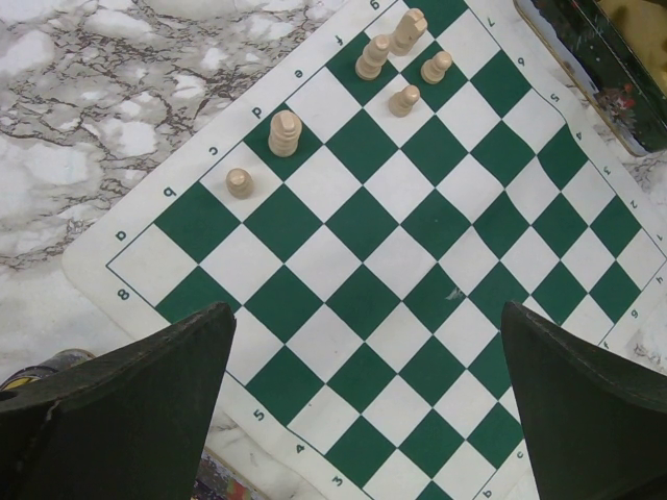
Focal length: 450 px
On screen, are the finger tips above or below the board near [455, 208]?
below
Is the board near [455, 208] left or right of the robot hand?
right
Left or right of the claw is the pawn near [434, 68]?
right
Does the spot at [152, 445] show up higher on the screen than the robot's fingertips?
no
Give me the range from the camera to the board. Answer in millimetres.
323 mm
